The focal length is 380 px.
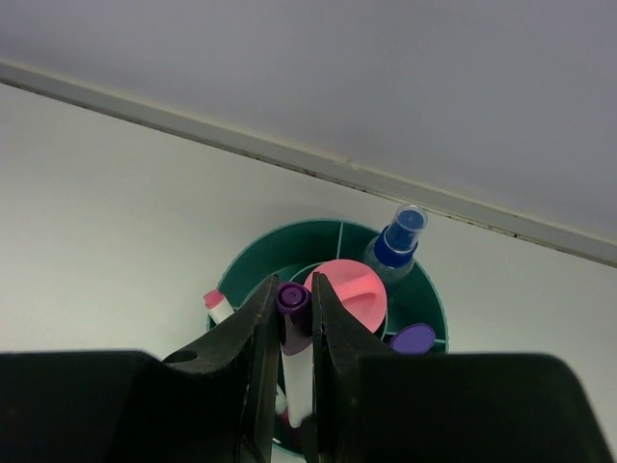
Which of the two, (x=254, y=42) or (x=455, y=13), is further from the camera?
(x=254, y=42)

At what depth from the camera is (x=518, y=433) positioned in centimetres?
2.9

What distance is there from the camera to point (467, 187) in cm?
40.3

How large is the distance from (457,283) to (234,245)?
21.1cm

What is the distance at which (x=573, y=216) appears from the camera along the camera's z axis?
0.387 meters

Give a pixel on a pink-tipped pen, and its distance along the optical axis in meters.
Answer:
[217,304], 0.222 meters

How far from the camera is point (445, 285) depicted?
1.154 feet

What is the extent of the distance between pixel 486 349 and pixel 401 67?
0.246m

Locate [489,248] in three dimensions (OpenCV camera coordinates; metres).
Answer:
(0.176, 0.014, 0.373)

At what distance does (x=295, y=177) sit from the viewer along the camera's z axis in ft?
1.327

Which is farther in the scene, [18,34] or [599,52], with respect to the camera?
[18,34]

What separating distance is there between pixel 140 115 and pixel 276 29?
21.8 centimetres

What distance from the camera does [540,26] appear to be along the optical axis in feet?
0.812

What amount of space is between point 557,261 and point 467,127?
0.163m

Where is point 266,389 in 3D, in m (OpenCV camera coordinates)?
(-0.011, 0.038, 0.093)

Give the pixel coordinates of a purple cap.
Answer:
[415,340]

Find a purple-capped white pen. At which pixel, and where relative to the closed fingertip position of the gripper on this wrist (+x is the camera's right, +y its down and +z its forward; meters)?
[297,340], offset (0.001, 0.018, -0.016)

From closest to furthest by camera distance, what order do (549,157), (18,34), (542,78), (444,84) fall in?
(542,78) → (444,84) → (549,157) → (18,34)

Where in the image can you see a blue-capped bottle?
[395, 246]

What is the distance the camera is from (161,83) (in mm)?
405

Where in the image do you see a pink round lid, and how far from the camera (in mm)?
[356,292], 179 mm

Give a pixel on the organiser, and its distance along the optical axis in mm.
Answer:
(290,238), 273 mm

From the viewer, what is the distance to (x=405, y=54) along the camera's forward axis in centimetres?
29.3
